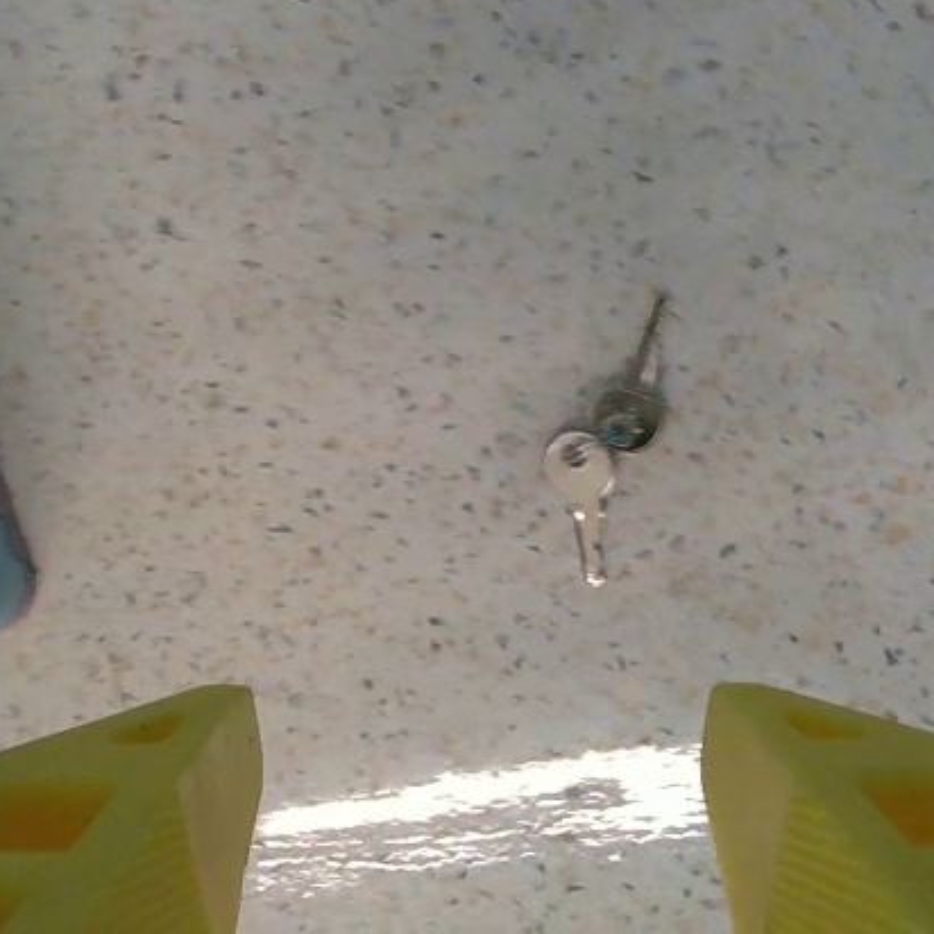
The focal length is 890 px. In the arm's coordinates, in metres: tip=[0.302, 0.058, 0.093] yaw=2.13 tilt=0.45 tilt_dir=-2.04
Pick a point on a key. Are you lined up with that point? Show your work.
Key: pixel (576, 459)
Spot straight below the gripper: (579, 544)
Offset right in the image ≈ -0.001 m
Offset up in the image ≈ 0.017 m
Image right, in the arm's axes = (cos(yaw), sin(yaw)) = (cos(2.13), sin(2.13)) = (-0.531, 0.848)
Image up, in the arm's axes = (-sin(yaw), cos(yaw)) = (-0.848, -0.531)
Move = offset right × image right + offset up × image up = -0.001 × (-0.531, 0.848) + 0.017 × (-0.848, -0.531) = (-0.014, -0.010) m
Target = tip + move = (0.302, 0.058) + (-0.014, -0.010) = (0.288, 0.048) m
Distance to move = √((-0.014)² + (-0.010)²) = 0.017 m
Lined up (within 0.02 m)? 0.017 < 0.02, so yes
